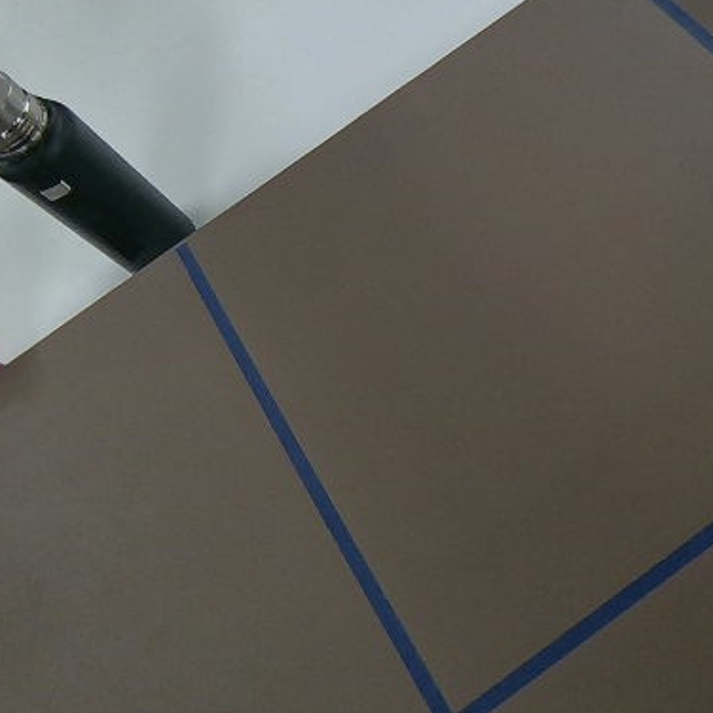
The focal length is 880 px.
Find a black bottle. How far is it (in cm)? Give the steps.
Location: (40, 146)
Opposite edges: (37, 202), (97, 136)
Size in pixels = sqrt((97 - 37)^2 + (202 - 136)^2) = 89 px
Actual size: about 6.6 cm
Depth = focal length * actual size / size in pixels = 880 * 6.6 / 89 = 65.3 cm
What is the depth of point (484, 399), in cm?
56.6
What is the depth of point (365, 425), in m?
0.579
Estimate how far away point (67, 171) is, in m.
0.650
